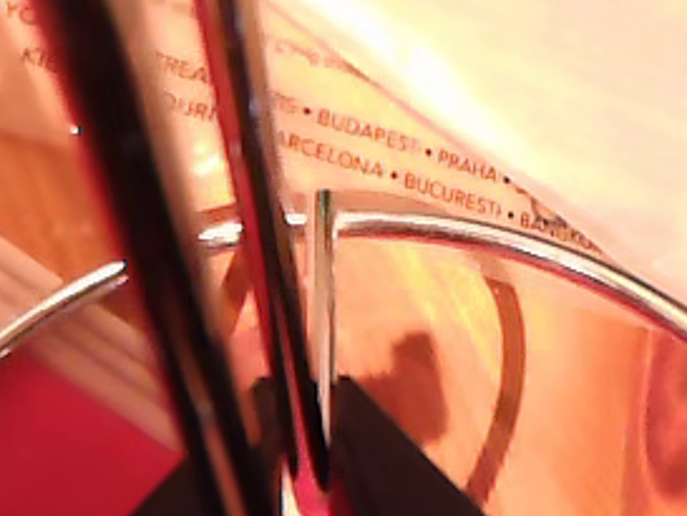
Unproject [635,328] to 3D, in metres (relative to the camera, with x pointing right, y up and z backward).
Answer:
(0.055, -0.013, -0.222)

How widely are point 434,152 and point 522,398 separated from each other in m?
0.047

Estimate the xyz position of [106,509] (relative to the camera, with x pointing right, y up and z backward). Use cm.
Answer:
(-3.6, -3.9, -17.7)

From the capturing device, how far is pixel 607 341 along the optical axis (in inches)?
8.61

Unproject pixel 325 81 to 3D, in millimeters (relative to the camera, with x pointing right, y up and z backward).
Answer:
(-3, 31, -196)

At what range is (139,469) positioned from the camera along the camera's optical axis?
179 millimetres

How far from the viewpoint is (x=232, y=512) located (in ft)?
0.321

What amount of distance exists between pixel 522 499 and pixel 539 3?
0.091m

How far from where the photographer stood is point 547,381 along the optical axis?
213mm

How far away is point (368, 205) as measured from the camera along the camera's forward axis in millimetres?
198

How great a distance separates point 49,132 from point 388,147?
0.060m

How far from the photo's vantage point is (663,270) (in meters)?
0.224

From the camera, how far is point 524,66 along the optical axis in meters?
0.213

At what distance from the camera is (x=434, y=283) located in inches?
8.02

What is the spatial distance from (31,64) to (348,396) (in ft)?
0.270

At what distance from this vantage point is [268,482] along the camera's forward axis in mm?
107

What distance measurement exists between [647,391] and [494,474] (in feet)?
0.121

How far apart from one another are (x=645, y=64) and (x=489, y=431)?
0.257ft
